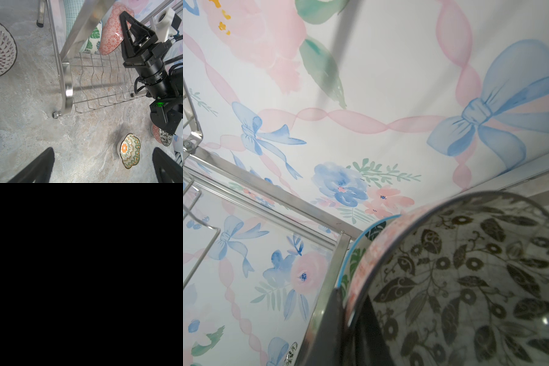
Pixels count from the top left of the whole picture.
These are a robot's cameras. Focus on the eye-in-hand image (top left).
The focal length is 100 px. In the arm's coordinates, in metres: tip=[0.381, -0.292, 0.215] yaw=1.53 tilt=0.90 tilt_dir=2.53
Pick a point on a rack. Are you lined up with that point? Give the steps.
Rack: pixel (66, 88)
Spot straight below the gripper: (57, 133)
Offset right in the image ≈ -0.024 m (as if seen from straight overhead; perspective puts the point's pixel right of the landing spot)
Offset up in the image ≈ 0.067 m
Image right, in the arm's axes = (cos(yaw), sin(yaw)) = (cos(1.53), sin(1.53)) = (0.041, 0.999)
Image up, in the arm's axes = (-sin(yaw), cos(yaw)) = (-0.999, 0.041)
Move = offset right × image right + offset up × image up = -0.024 × (0.041, 0.999) + 0.067 × (-0.999, 0.041) = (-0.068, -0.021) m
New position = tip + move = (0.381, -0.292) + (-0.068, -0.021) = (0.313, -0.313) m
Distance to move = √((-0.068)² + (-0.021)²) = 0.071 m
Lined up (within 0.02 m)? 0.071 ≥ 0.02, so no
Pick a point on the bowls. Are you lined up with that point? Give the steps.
Bowls: pixel (111, 33)
Spot straight below the gripper: (57, 133)
Offset right in the image ≈ 0.055 m
Offset up in the image ≈ 0.193 m
Image right, in the arm's axes = (cos(yaw), sin(yaw)) = (cos(1.53), sin(1.53)) = (0.041, 0.999)
Image up, in the arm's axes = (-sin(yaw), cos(yaw)) = (-0.999, 0.041)
Move = offset right × image right + offset up × image up = 0.055 × (0.041, 0.999) + 0.193 × (-0.999, 0.041) = (-0.191, 0.063) m
New position = tip + move = (0.381, -0.292) + (-0.191, 0.063) = (0.190, -0.229) m
Distance to move = √((-0.191)² + 0.063²) = 0.201 m
Lined up (within 0.02 m)? 0.201 ≥ 0.02, so no
